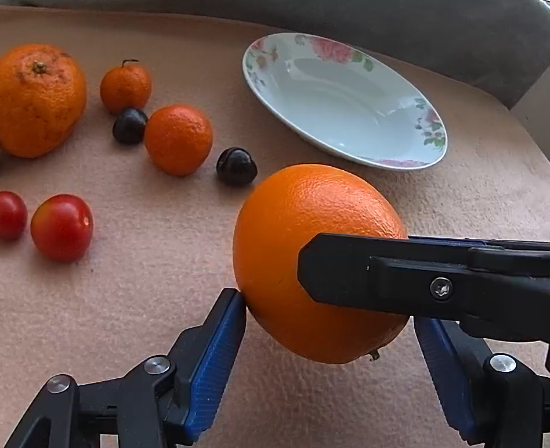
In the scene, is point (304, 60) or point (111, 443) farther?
point (304, 60)

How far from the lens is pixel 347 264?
0.086 meters

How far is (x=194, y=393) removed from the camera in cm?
7.4

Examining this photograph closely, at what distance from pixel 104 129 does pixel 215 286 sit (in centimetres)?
12.8

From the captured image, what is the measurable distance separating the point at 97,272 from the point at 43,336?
0.042 m

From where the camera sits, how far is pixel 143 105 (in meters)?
0.221

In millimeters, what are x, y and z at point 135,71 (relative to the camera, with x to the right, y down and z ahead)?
(-94, -96, 205)

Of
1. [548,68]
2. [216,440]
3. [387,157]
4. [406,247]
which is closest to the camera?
[406,247]

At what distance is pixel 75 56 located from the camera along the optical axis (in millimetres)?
239

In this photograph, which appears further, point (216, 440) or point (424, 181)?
point (424, 181)

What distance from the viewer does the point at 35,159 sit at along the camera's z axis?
0.179m

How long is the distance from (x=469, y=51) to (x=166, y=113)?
406mm

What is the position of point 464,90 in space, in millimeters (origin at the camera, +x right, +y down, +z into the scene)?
(259, -186, 419)

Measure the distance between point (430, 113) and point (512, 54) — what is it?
0.827ft

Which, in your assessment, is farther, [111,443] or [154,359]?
[111,443]

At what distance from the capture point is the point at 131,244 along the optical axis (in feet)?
0.557

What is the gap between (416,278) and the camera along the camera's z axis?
71 mm

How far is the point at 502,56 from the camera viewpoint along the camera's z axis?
0.383 meters

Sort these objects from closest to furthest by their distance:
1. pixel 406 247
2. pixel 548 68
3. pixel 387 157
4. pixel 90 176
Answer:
pixel 406 247 < pixel 90 176 < pixel 387 157 < pixel 548 68

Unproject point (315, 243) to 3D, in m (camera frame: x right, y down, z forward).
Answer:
(0.010, 0.005, 0.091)

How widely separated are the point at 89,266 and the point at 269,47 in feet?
0.733

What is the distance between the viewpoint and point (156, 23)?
0.288 m

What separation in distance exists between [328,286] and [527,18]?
1.613ft
